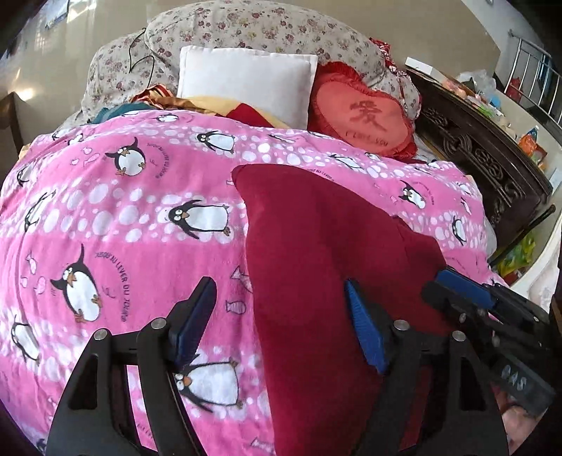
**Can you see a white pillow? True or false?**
true

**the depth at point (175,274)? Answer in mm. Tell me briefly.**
127 mm, roughly.

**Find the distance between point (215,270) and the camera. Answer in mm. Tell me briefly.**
Looks like 137 mm.

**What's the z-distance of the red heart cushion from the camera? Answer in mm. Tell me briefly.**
566 mm from the camera.

